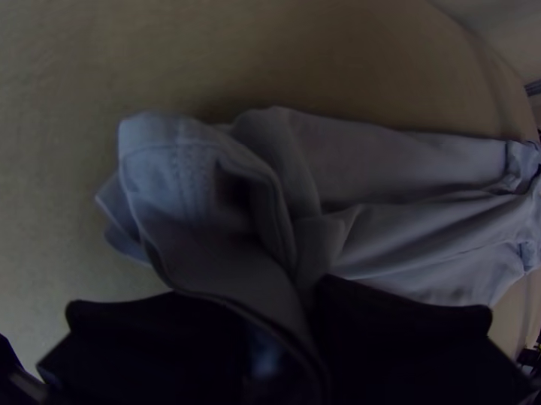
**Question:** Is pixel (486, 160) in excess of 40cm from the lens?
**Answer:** no

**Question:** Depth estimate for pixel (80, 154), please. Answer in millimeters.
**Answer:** Maybe 94mm.

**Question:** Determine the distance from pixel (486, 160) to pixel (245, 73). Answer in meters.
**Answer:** My estimate is 0.234m.

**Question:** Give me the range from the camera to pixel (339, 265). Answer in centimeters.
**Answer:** Roughly 12.8cm.

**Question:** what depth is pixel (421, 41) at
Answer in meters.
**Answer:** Its depth is about 0.194m.

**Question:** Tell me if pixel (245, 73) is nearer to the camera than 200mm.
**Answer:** yes

